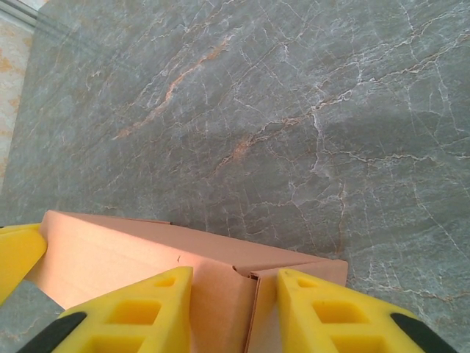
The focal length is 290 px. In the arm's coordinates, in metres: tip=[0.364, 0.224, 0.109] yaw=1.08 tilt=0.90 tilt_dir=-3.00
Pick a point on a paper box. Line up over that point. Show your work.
Paper box: pixel (97, 255)
Spot straight below the gripper: (239, 282)
Error right in the picture ≈ -0.074 m
Error up in the picture ≈ 0.006 m
Picture right, in the arm's axes = (cos(yaw), sin(yaw)) = (cos(1.08), sin(1.08)) = (0.471, 0.882)
Picture up, in the arm's axes = (-sin(yaw), cos(yaw)) = (-0.882, 0.471)
Move = error right · picture right + error up · picture up = -0.074 · (0.471, 0.882) + 0.006 · (-0.882, 0.471) = (-0.040, -0.062) m
Goal = tip + move = (0.364, 0.224) + (-0.040, -0.062) = (0.324, 0.162) m
Distance to move = √((-0.040)² + (-0.062)²) = 0.074 m
Already lined up (within 0.02 m)? 0.074 ≥ 0.02, so no
